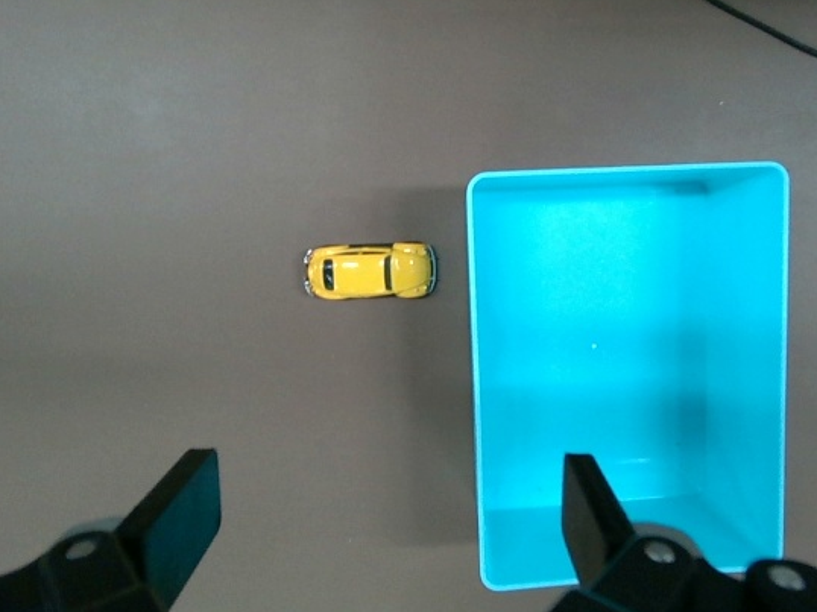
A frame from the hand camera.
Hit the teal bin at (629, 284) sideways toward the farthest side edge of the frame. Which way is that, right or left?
Left
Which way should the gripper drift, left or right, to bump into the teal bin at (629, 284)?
Right
